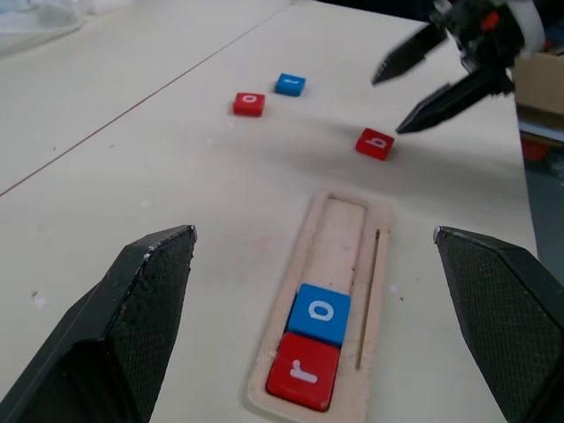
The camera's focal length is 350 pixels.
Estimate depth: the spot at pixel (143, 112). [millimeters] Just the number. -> 345
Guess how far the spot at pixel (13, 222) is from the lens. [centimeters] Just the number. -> 23.7
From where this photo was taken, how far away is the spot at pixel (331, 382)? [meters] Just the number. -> 0.175
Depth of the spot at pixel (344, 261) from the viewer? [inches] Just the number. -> 9.2
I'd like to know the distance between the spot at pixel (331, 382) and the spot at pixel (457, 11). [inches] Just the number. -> 10.5
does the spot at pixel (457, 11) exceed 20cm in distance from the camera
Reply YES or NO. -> YES
